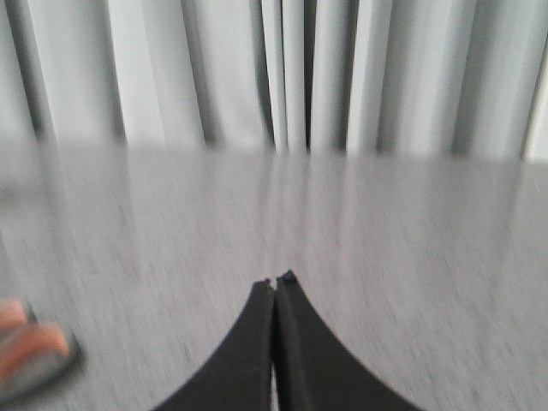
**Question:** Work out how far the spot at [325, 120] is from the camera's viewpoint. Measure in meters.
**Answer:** 0.642 meters

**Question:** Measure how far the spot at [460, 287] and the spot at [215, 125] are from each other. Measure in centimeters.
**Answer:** 48.4 centimeters

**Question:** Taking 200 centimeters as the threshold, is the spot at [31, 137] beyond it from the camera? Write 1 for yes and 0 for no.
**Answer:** 0

